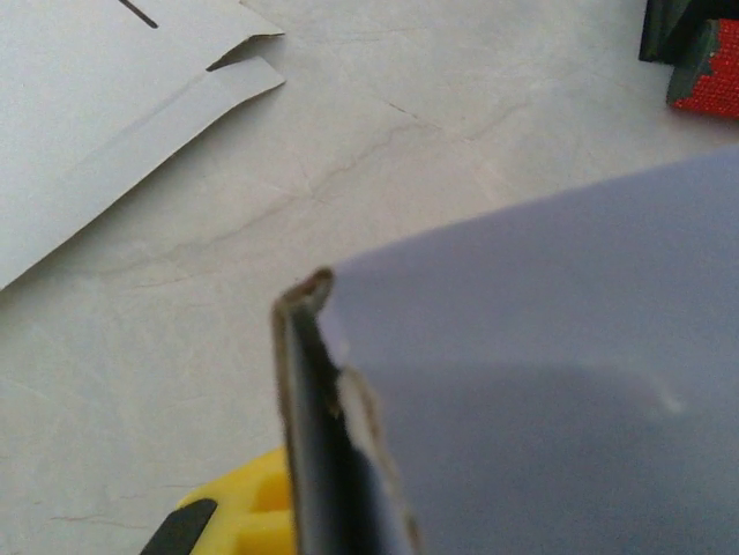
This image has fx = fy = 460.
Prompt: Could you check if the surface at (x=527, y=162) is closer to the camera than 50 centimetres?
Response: yes

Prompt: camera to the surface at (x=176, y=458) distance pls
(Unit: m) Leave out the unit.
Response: 0.183

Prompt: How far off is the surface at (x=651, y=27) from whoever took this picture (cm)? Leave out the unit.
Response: 24.3

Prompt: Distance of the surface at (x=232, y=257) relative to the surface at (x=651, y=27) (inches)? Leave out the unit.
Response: 10.0

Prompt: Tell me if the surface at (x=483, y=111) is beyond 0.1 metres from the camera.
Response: yes

